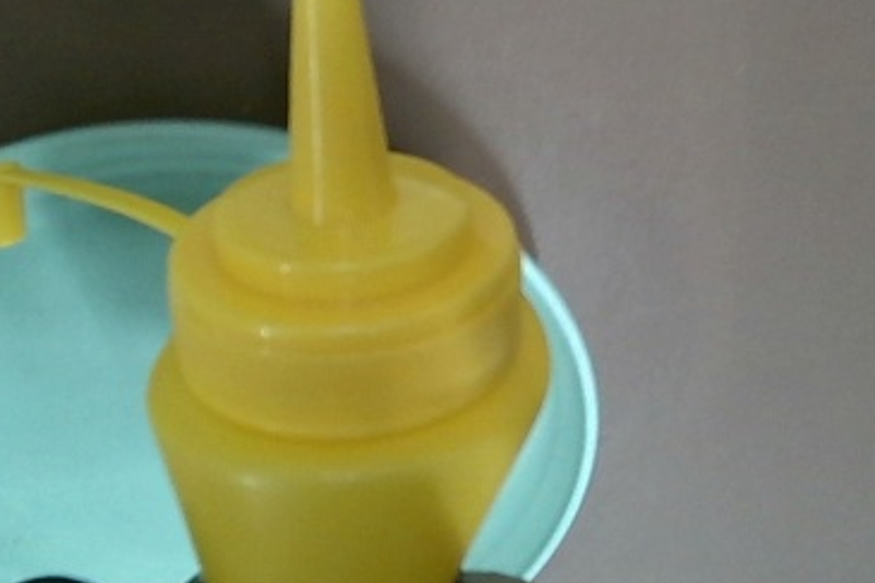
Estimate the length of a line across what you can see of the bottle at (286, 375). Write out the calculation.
Physical size ≈ 4.3 cm
Edge pixels: (160, 442), (519, 254)
Size in pixels = √((519 - 160)² + (442 - 254)²) = 405 px
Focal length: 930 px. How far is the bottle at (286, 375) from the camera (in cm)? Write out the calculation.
Depth = focal length · physical size / size in pixels = 930 · 4.3 / 405 = 9.9 cm
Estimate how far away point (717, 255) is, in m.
0.256
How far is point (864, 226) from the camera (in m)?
0.261
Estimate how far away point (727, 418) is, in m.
0.292
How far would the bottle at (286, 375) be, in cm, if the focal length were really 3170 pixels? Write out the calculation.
Depth = focal length · physical size / size in pixels = 3170 · 4.3 / 405 = 33.7 cm
